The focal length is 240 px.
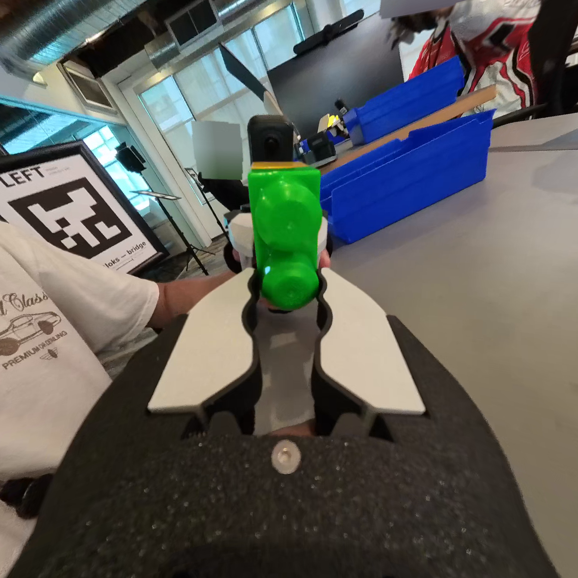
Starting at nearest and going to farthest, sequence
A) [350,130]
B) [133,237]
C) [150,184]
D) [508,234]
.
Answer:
1. [508,234]
2. [133,237]
3. [350,130]
4. [150,184]

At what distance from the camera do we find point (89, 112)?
3335 mm

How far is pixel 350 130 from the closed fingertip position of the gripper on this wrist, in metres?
0.907

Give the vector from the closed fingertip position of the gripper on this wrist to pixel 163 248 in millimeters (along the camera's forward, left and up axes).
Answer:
(536, 350, 103)

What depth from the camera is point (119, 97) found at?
3.946 metres

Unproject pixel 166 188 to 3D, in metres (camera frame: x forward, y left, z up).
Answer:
(4.597, 2.331, 1.903)

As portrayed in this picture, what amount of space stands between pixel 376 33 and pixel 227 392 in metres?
4.524

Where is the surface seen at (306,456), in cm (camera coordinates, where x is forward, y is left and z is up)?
(4.9, -0.4, -3.4)

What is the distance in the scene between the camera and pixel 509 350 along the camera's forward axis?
0.174 m

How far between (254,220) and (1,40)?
4.129 m

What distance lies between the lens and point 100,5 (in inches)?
88.50

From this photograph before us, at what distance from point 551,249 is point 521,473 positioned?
22.1 centimetres

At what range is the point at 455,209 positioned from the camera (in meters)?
0.381

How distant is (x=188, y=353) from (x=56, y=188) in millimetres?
666

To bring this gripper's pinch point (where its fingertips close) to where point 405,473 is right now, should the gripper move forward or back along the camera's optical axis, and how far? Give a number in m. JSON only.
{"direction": "back", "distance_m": 0.096}

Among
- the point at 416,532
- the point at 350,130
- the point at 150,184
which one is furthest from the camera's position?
the point at 150,184

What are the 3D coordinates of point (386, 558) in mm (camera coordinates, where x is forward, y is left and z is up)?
(38, -15, -42)

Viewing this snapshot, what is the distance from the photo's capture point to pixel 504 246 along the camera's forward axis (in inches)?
10.50

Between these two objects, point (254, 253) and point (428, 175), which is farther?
point (428, 175)

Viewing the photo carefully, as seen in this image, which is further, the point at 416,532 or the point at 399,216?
the point at 399,216

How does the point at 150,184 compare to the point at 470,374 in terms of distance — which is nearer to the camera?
the point at 470,374

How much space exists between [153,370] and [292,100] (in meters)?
4.134

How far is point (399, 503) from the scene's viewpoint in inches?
1.70

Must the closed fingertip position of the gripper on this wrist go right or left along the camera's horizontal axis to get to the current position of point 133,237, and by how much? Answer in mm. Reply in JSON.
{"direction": "left", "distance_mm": 396}

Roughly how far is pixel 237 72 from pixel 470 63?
0.940m

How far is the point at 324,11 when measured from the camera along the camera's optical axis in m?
3.612

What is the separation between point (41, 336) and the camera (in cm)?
28.5
